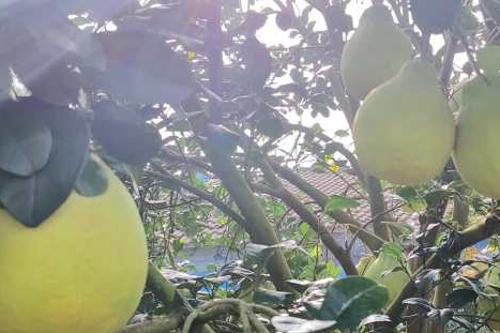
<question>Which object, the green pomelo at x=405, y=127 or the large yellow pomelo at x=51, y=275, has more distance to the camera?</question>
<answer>The more distant is the green pomelo.</answer>
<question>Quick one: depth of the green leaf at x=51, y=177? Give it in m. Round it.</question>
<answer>About 0.82 m.</answer>
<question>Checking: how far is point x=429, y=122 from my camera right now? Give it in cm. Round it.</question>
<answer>Looks like 120 cm.</answer>
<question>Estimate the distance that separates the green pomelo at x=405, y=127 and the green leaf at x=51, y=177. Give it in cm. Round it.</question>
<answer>51 cm or so.</answer>
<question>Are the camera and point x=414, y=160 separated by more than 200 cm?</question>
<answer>No</answer>
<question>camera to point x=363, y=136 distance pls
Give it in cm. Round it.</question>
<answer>Looks like 122 cm.</answer>
